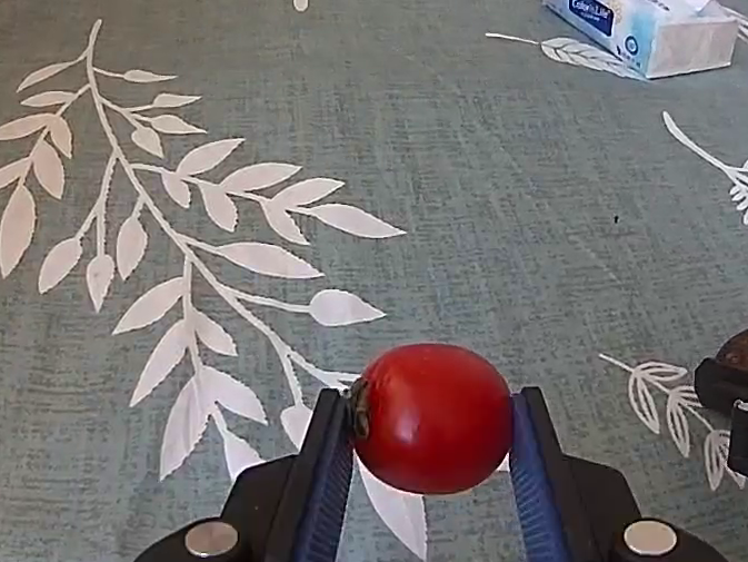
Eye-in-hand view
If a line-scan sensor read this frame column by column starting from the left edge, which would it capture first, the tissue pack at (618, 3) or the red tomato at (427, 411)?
the red tomato
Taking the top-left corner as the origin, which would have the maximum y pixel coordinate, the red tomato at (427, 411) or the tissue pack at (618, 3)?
the red tomato
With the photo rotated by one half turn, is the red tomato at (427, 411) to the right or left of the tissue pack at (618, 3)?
right
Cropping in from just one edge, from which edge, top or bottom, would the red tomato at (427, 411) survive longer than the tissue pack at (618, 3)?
top
